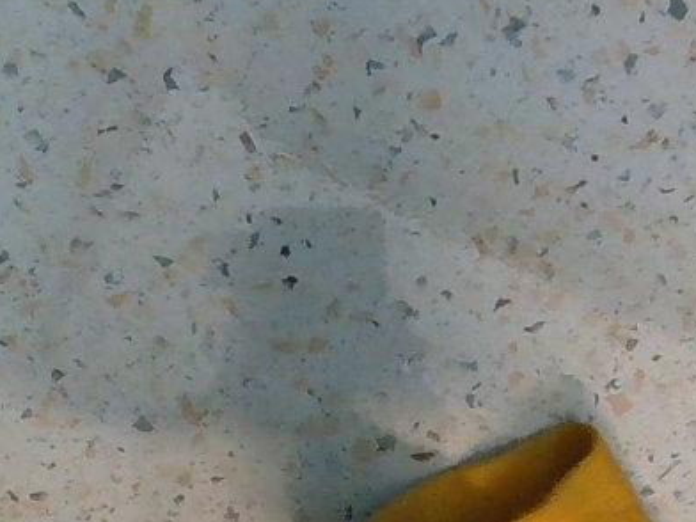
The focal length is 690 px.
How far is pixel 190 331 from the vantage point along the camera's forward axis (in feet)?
0.361

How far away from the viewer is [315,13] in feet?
0.367

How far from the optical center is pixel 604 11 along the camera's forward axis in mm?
115

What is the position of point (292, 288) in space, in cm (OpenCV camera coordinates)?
(-0.9, 0.5, 11.1)

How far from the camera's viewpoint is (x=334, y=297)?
0.366ft

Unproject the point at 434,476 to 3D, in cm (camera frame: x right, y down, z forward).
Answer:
(1.4, 3.6, 11.3)

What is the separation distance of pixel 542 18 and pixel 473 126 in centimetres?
2.1

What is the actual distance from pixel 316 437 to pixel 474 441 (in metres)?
0.026

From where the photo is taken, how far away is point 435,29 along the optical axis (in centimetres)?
11.3

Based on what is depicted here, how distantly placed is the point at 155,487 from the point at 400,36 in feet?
0.271

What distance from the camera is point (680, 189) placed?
116mm

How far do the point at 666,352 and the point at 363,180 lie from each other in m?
0.059

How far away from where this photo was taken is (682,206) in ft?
0.381

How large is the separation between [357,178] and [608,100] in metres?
0.043

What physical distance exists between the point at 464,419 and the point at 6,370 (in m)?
0.075

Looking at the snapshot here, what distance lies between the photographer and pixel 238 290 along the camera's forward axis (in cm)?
11.1

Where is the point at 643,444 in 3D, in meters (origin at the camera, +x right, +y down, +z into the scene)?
(0.050, 0.031, 0.115)

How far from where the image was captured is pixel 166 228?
110 millimetres
